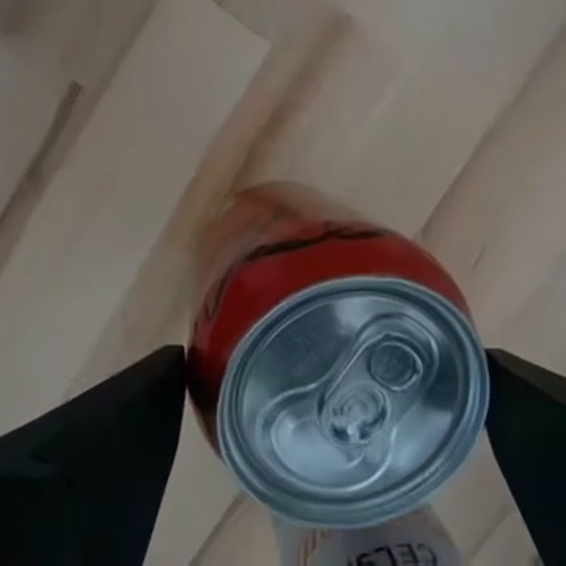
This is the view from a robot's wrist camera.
<question>Adding atmospheric haze in post, where far objects fade toward gray, which of the white can near [409, 541] or the red can near [338, 370] would fade more toward gray?
1. the red can
2. the white can</question>
<answer>2</answer>
<question>When handing tools across in bottom-to-top image order, which of the white can near [409, 541] or the silver can near [349, 422] passes over first?
1. the silver can
2. the white can</question>
<answer>2</answer>
<question>Tearing strips off a print of this image starting at its bottom, which of the red can near [338, 370] or the white can near [409, 541] is torn away first?
1. the red can
2. the white can</question>
<answer>2</answer>
<question>Moving the silver can near [349, 422] and the white can near [409, 541] only sideways so that one eclipses the other as seen from the camera, which does the eclipsing, the silver can near [349, 422] or the white can near [409, 541]?
1. the white can
2. the silver can</question>
<answer>2</answer>
